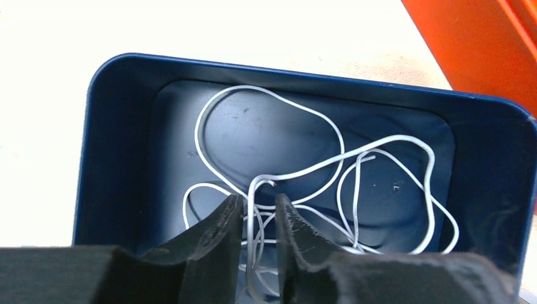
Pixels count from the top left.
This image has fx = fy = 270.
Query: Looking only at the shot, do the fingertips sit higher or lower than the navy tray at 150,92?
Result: lower
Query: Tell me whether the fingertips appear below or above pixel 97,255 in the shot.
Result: above
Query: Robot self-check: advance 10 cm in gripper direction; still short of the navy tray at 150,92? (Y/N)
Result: N
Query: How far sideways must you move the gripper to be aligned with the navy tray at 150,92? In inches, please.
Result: left 2.4
